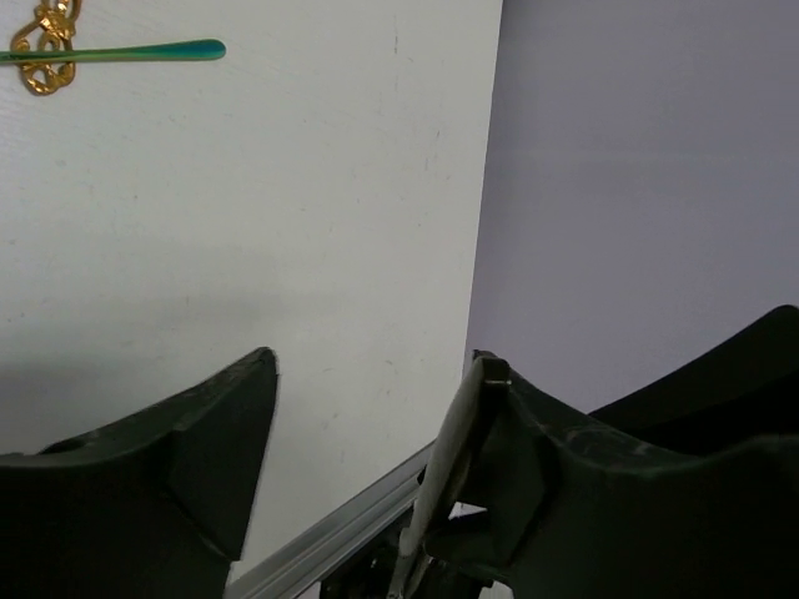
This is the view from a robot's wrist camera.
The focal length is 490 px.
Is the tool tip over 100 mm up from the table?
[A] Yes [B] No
[A]
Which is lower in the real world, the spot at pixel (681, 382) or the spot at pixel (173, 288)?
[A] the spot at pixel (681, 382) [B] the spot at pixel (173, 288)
[B]
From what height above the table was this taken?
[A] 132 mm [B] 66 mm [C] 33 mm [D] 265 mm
[D]
